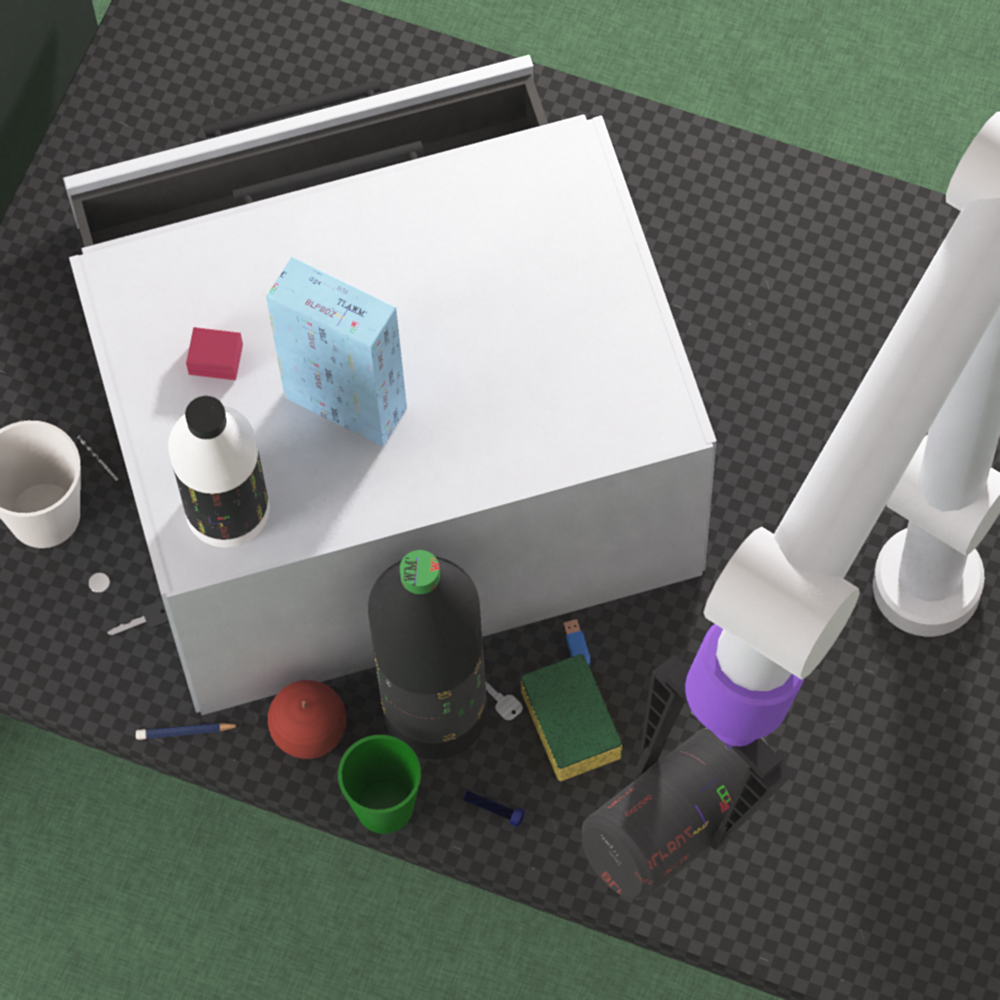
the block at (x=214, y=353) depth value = 2.7 metres
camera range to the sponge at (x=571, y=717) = 2.8 metres
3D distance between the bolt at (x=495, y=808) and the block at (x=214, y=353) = 0.5 metres
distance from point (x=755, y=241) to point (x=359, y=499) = 0.6 metres
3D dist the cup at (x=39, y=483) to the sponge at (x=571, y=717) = 0.5 metres
